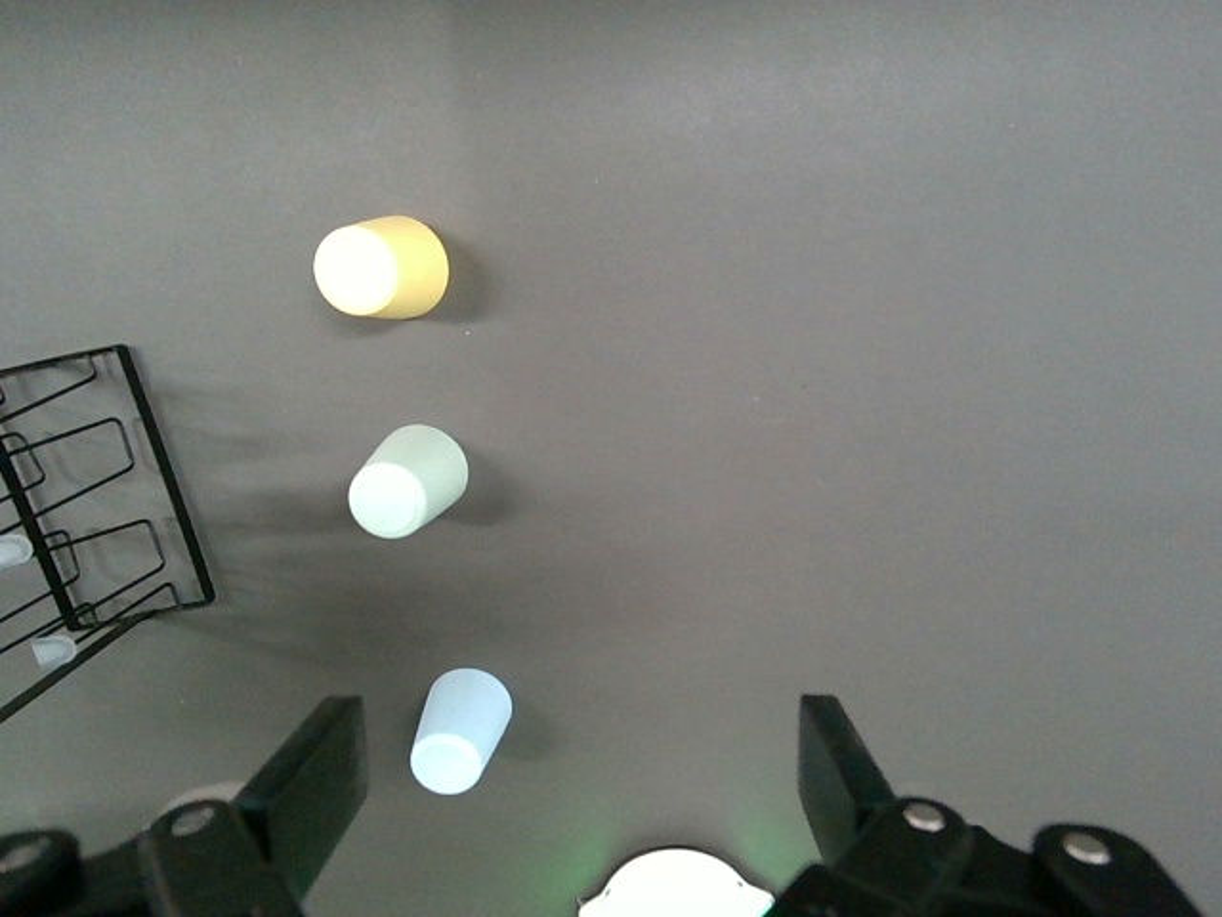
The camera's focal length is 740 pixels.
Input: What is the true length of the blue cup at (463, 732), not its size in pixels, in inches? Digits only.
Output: 4.3
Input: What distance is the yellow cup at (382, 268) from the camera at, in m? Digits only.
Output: 0.478
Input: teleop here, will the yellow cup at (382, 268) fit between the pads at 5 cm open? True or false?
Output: false
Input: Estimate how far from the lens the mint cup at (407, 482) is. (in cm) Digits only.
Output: 51.5
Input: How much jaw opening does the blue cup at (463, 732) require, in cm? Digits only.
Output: 6.8
